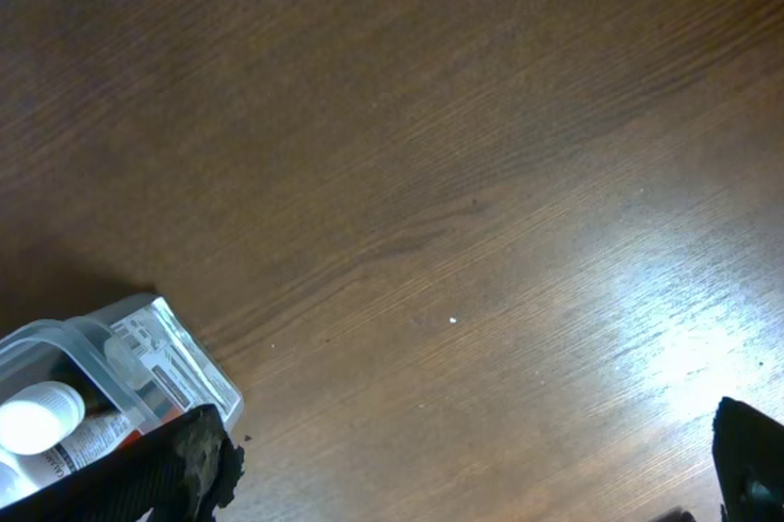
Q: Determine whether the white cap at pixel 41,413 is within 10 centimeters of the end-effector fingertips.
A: nope
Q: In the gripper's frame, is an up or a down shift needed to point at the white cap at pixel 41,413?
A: down
